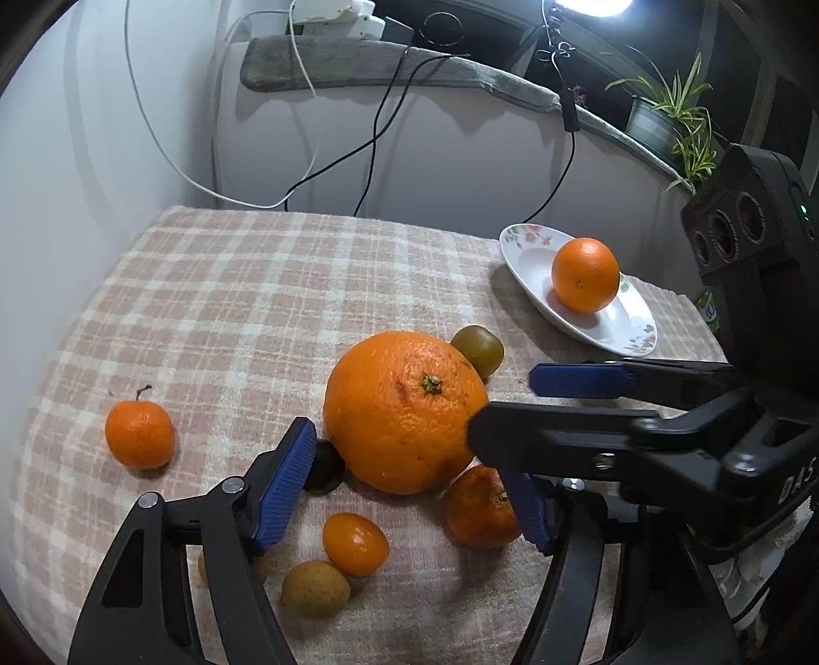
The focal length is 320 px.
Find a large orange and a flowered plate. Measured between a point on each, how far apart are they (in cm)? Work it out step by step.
Large orange: at (402, 398), depth ≈ 11.0 cm
Flowered plate: at (624, 329), depth ≈ 24.4 cm
Difference across the image ≈ 21.1 cm
Depth difference = 24.4 - 11.0 = 13.4 cm
Straight-line distance = sqrt(difference across the image^2 + depth difference^2) = sqrt(21.1^2 + 13.4^2) = 25.0 cm
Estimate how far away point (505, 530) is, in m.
0.103
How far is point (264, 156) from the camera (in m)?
0.360
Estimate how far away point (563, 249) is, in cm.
23.5
